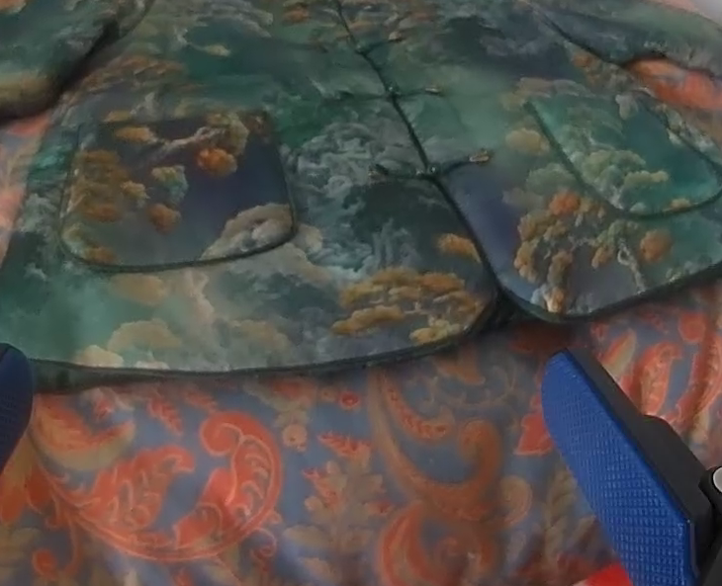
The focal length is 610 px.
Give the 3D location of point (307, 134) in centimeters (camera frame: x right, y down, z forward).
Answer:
(-3.6, -10.8, 40.6)

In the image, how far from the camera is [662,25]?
605mm

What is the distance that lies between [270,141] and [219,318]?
0.147 m

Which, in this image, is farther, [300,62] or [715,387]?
[300,62]

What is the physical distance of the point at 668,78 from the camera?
56.1cm

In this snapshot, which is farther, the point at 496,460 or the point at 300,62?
the point at 300,62

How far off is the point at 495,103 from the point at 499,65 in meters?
0.069

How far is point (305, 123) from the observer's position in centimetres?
41.7

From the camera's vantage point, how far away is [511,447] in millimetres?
318

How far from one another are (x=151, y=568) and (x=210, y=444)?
7.1 cm

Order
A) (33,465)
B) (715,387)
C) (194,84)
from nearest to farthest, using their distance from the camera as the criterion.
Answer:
(33,465)
(715,387)
(194,84)

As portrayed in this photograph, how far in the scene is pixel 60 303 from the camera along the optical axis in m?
0.290

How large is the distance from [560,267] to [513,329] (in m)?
0.045

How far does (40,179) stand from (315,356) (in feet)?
0.713

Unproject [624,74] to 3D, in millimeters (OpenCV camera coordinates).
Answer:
(270, -204, 543)

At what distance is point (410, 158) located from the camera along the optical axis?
403mm

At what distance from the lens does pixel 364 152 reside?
1.310 ft

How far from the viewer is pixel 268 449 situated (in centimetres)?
29.2

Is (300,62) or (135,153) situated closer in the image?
(135,153)

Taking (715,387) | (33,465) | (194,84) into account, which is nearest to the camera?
(33,465)

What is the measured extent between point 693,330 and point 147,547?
1.131 feet

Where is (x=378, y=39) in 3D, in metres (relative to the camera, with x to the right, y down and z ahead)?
(0.020, -0.231, 0.527)

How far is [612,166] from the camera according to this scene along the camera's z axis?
412 millimetres
